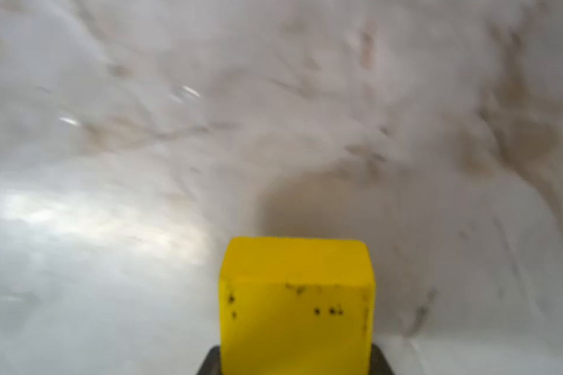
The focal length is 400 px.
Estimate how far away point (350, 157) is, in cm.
9.1
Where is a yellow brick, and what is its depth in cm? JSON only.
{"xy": [297, 286], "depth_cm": 7.5}
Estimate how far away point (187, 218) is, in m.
0.096
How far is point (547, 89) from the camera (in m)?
0.086
